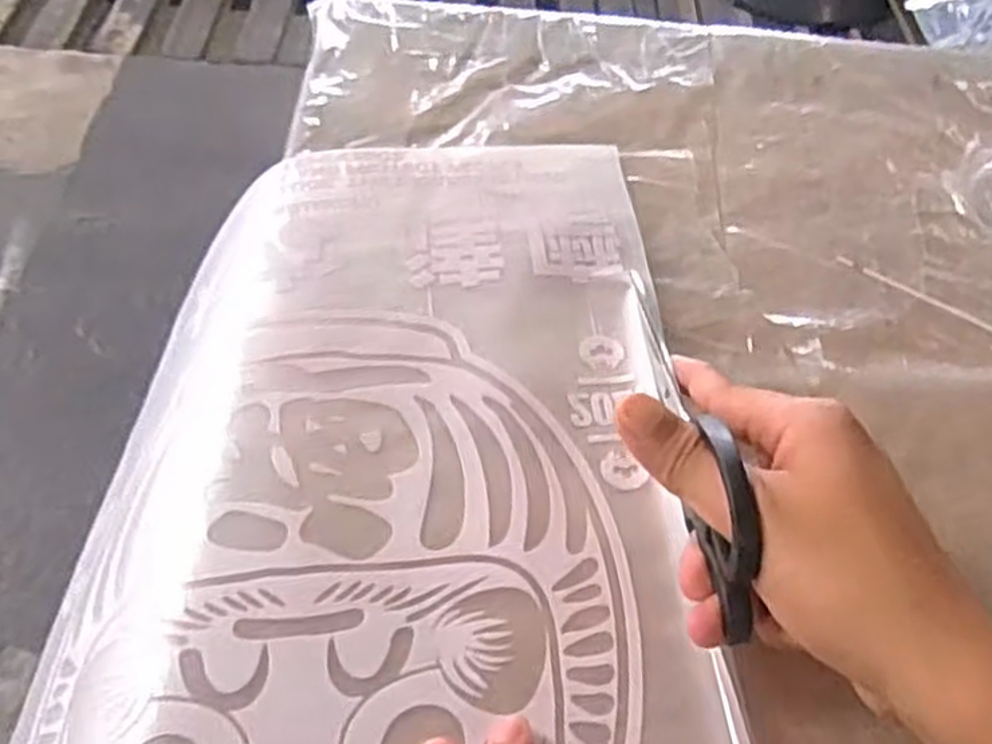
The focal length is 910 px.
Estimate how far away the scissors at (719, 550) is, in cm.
34.7
